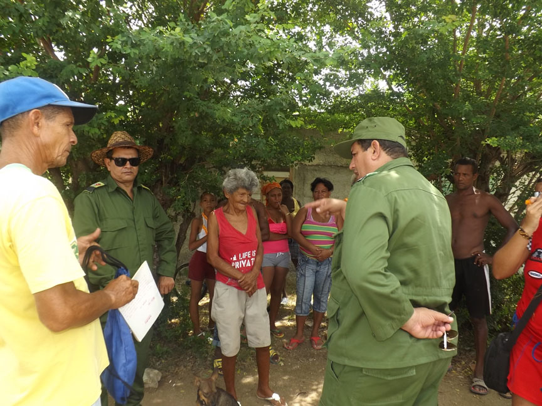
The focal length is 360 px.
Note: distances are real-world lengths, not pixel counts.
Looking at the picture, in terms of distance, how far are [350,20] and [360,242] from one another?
12.9 ft

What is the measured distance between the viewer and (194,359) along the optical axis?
414cm

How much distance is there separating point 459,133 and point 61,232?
4301 millimetres

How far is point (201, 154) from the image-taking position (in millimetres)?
4496

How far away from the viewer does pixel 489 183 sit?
4961 millimetres

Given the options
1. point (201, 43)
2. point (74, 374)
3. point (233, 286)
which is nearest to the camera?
point (74, 374)

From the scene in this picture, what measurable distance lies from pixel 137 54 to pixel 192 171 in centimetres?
198

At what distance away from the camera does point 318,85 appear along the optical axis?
3.39 meters

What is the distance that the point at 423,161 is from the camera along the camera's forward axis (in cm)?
512

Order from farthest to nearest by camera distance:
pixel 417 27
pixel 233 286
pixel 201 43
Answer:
pixel 417 27 > pixel 233 286 > pixel 201 43

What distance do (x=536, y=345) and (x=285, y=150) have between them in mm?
3180

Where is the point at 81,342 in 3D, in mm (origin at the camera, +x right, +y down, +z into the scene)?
(-770, 568, 1454)

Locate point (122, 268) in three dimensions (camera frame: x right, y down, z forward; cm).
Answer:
(-88, 39, 210)

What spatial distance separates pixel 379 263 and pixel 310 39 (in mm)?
3643

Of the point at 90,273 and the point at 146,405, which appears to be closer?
the point at 90,273

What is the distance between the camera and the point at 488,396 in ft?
11.9

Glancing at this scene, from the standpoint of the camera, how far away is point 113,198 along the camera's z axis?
9.59 feet

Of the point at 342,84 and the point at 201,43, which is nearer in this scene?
the point at 201,43

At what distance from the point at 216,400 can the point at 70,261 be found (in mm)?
2065

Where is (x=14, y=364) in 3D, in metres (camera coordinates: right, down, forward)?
(-0.94, 0.59, 1.31)

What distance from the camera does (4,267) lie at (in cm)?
124

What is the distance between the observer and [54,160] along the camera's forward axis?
5.03 ft

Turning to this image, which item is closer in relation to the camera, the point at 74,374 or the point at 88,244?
the point at 74,374
